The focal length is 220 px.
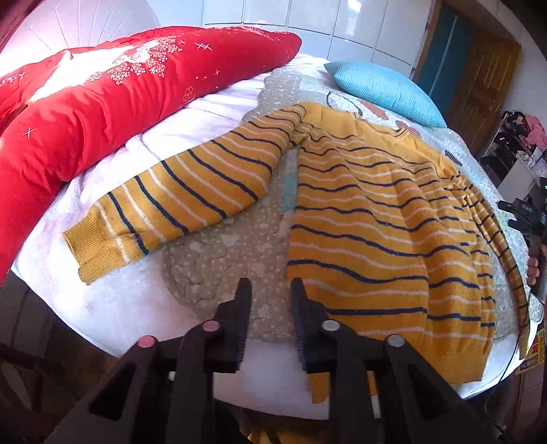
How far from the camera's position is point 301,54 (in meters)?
1.04

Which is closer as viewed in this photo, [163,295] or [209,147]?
[163,295]

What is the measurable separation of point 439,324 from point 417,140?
43.3 centimetres

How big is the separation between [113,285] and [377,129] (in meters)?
0.56

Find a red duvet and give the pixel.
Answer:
(98, 98)

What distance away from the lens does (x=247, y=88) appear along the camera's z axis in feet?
1.76

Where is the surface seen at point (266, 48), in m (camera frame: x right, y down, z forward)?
(-0.021, -0.588, 0.553)

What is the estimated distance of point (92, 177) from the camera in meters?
0.25

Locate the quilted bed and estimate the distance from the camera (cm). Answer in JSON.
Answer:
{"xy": [238, 252], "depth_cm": 20.0}

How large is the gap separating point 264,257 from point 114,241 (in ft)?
0.50

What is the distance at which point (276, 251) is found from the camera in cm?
20.8

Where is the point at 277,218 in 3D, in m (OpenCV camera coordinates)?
(0.004, -0.003, 0.237)

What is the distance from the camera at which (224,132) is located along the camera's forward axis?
0.35 metres

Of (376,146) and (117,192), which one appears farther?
(376,146)

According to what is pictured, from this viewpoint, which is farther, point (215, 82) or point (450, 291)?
point (215, 82)

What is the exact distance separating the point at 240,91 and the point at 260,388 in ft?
2.11

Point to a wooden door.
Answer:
(480,81)

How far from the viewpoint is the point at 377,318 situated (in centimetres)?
16.1

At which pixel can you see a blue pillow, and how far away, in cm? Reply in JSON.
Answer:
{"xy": [383, 87], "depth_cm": 52.6}

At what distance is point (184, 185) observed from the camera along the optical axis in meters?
0.24

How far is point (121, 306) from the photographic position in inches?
6.03
